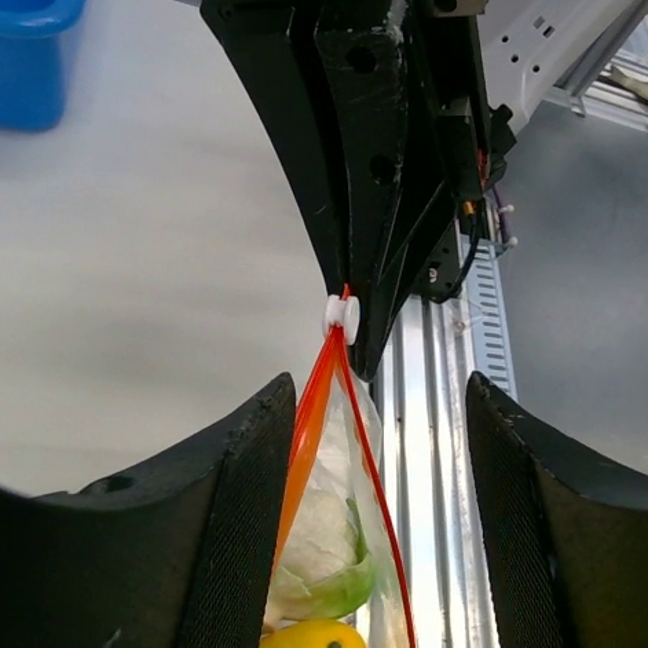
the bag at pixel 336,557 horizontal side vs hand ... left
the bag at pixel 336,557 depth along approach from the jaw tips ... 0.7 cm
